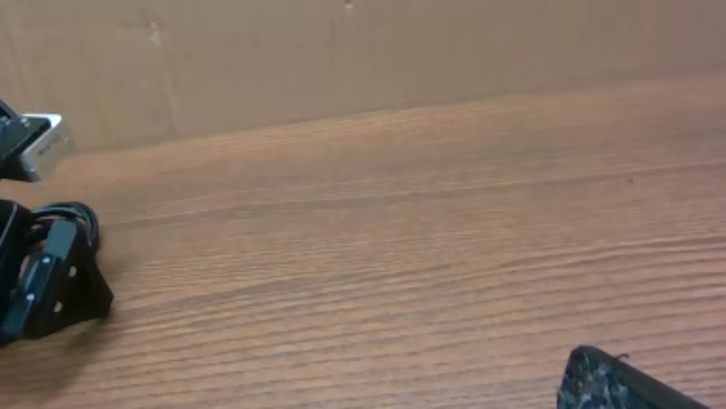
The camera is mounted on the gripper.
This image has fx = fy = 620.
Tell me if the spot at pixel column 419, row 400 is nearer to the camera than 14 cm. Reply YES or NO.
NO.
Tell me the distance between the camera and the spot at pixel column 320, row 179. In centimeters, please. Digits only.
52.1
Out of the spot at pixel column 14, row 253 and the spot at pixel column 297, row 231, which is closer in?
spot at pixel column 14, row 253
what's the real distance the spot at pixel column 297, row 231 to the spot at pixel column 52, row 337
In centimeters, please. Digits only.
18.2
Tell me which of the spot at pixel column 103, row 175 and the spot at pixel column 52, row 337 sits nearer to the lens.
spot at pixel column 52, row 337
